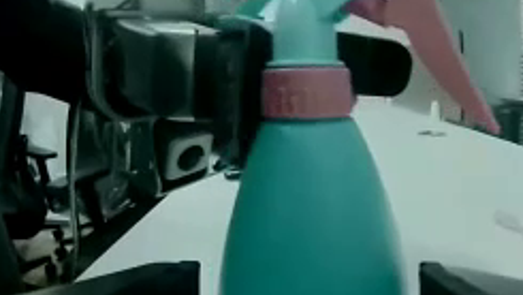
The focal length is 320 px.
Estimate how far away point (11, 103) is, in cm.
94.6
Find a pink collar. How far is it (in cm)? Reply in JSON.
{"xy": [304, 95], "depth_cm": 8.6}
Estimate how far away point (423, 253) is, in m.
0.241
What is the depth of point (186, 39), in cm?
10.8
